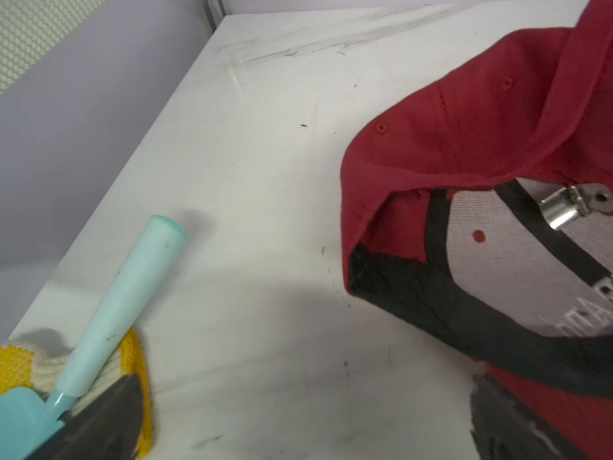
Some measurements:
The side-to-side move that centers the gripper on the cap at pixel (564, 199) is 14.8 cm right.
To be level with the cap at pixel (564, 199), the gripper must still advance 11.1 cm.
